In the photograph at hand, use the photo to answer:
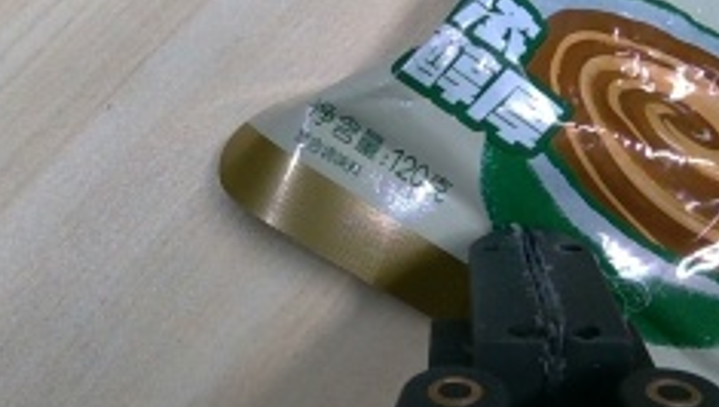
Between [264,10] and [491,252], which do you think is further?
[264,10]

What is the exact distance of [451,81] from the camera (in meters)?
0.101

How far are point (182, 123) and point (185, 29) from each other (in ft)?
0.056

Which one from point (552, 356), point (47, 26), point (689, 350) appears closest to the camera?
point (552, 356)

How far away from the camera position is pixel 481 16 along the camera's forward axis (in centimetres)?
10.4

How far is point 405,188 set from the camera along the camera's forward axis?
0.342 ft

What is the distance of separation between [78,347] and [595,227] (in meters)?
0.081

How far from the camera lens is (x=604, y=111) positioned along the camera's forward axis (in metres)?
0.102

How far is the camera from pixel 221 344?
0.352ft

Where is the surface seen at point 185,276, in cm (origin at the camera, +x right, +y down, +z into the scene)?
(-2.7, 1.2, 11.0)

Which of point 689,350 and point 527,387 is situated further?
point 689,350

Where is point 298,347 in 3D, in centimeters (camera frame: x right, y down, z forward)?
(-0.9, 2.3, 10.8)

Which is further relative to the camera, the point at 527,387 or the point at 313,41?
the point at 313,41

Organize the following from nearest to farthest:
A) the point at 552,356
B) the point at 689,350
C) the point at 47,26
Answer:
the point at 552,356 < the point at 689,350 < the point at 47,26

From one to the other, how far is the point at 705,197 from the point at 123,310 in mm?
94

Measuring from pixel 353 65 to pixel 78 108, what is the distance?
45 millimetres

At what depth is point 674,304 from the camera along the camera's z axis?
0.324ft

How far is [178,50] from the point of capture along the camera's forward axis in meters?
0.119

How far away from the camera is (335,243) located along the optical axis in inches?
4.13

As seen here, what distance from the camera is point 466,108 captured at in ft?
0.332

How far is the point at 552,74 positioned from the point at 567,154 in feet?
0.042

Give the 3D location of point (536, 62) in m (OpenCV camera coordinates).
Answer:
(0.028, -0.022, 0.103)

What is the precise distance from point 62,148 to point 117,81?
0.046 ft
